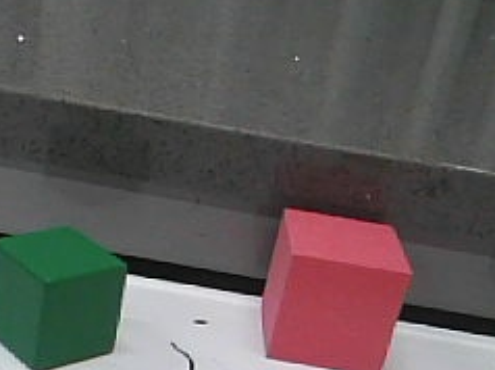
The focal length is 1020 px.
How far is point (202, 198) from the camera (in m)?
0.567
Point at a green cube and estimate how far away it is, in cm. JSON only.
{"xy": [55, 281], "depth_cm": 46.0}
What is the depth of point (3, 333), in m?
0.492
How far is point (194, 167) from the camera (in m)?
0.558
